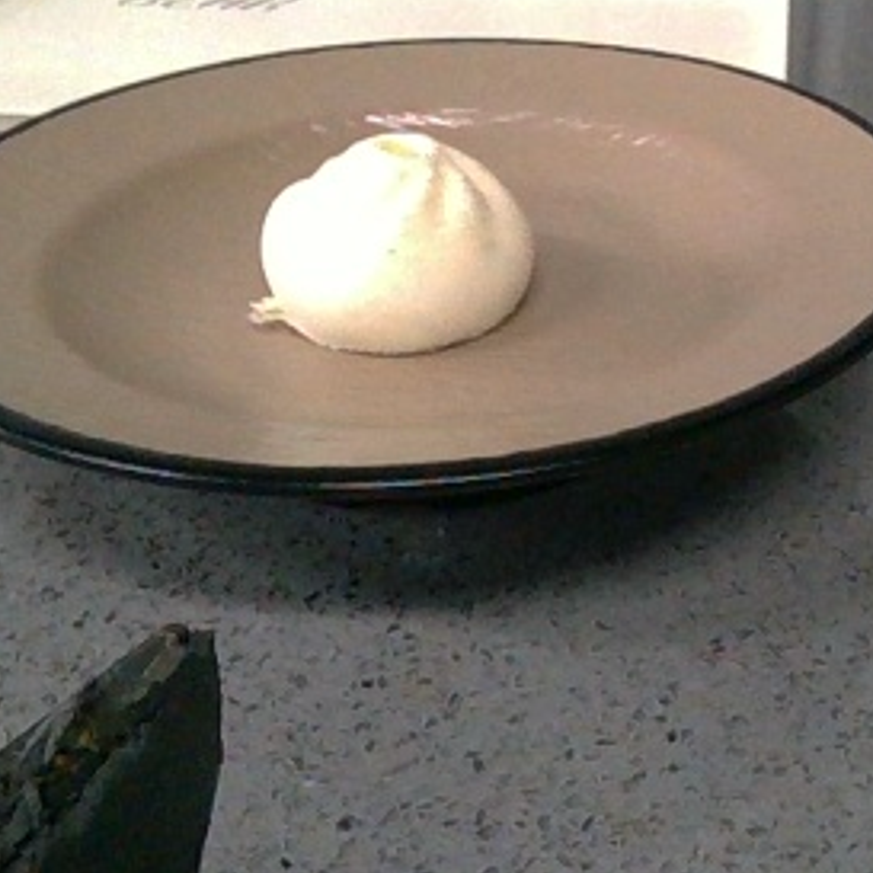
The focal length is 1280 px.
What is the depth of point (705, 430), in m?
0.206
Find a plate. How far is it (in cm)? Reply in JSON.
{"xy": [634, 203], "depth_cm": 32.9}
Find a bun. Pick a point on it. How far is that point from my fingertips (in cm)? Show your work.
Where the fingertips would meet: pixel (705, 665), depth ≈ 10.0 cm
Bun: pixel (401, 244), depth ≈ 26.4 cm
Ahead = object depth − fingertip depth = 26.4 − 10.0 = 16.4 cm
Right of the fingertips ≈ -5.0 cm
Down from the fingertips ≈ -5.0 cm
Total distance = √(ahead² + right² + down²) = √(16.4² + (-5.0)² + (-5.0)²) = 17.9 cm
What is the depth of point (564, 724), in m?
0.207
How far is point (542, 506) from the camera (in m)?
0.258
